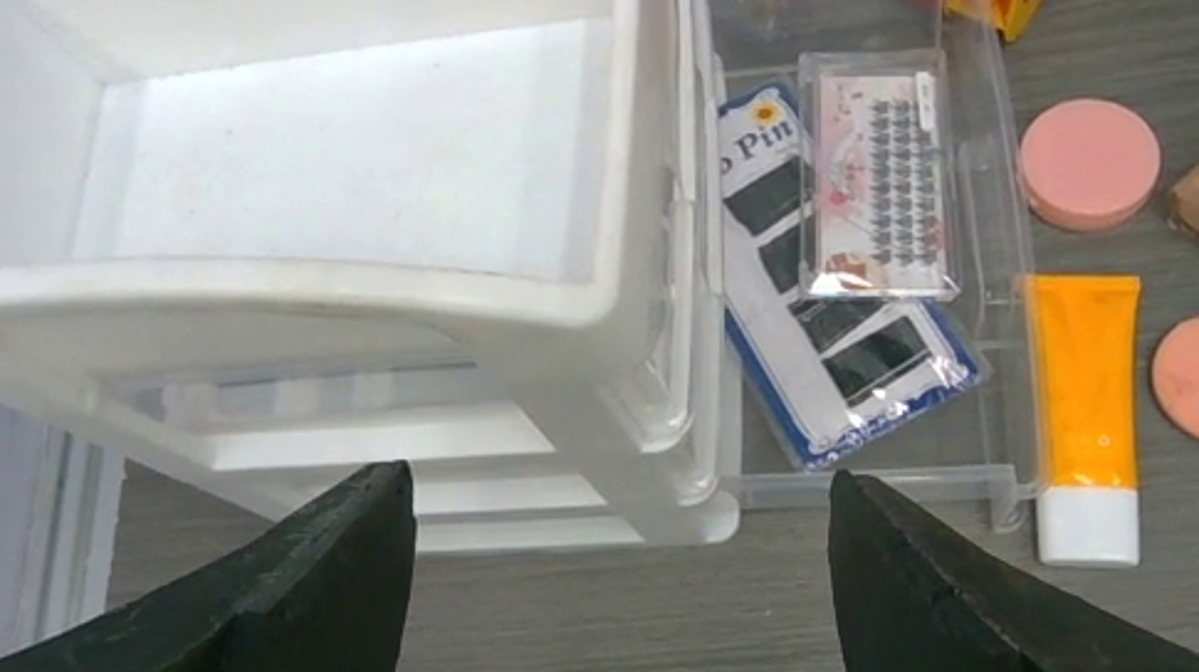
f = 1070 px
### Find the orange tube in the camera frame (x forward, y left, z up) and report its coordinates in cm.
(40.2, -16.9, -1.4)

